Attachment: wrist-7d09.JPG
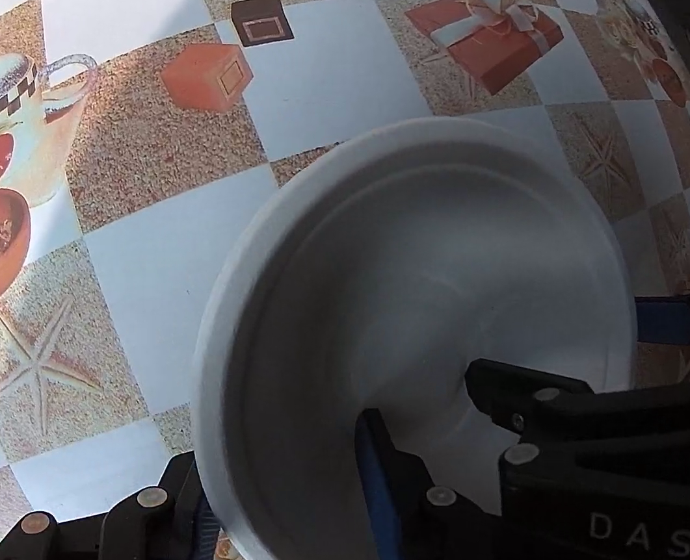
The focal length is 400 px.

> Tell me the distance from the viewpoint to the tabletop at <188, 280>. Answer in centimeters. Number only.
20.3
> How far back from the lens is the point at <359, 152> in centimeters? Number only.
9.1
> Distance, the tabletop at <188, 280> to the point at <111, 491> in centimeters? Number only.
13.7
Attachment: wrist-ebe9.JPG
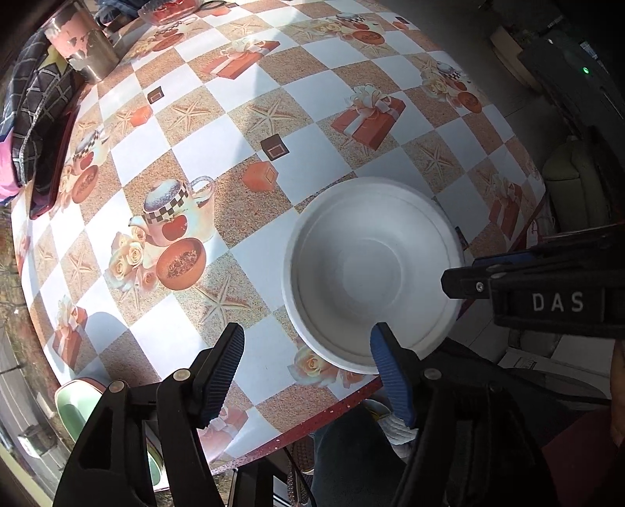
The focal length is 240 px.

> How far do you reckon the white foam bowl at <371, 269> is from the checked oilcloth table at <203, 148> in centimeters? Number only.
17.9
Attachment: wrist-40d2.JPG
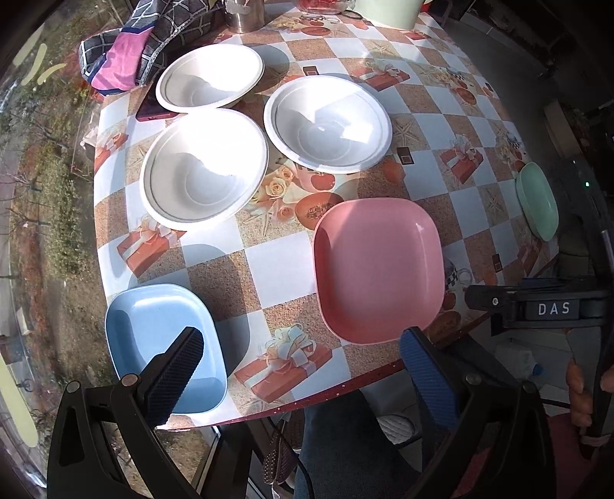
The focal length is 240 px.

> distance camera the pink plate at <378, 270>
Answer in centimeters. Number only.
31.9
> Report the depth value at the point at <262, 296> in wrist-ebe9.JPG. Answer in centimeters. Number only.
18.3
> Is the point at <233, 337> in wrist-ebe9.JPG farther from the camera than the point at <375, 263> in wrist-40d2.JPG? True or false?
false
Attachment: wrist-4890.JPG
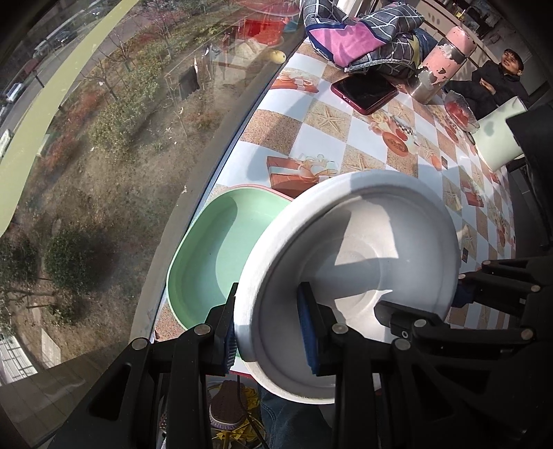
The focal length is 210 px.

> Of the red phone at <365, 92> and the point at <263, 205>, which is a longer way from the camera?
red phone at <365, 92>
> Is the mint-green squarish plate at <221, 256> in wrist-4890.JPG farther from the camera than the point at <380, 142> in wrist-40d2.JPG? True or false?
false
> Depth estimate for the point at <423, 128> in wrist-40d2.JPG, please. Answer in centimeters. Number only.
34.9
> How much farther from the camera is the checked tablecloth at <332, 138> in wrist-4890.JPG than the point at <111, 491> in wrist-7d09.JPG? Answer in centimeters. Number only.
4.8
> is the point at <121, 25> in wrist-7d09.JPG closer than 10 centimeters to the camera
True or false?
false
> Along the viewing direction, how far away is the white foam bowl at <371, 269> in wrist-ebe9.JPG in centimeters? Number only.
18.7
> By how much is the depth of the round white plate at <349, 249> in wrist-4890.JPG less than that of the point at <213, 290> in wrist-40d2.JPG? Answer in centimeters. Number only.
17.1
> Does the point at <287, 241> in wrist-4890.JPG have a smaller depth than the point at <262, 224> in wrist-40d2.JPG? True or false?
true
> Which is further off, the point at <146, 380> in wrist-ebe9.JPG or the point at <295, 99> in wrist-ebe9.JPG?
point at <295, 99> in wrist-ebe9.JPG
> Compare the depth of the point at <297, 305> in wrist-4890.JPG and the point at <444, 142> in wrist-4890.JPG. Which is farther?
point at <444, 142> in wrist-4890.JPG
